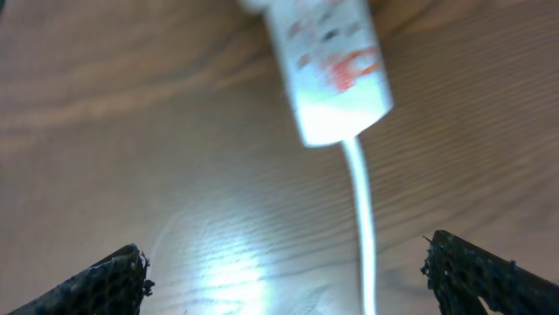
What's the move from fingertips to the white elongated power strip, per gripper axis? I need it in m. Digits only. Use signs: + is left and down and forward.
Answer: (-0.029, -0.069, 0.139)
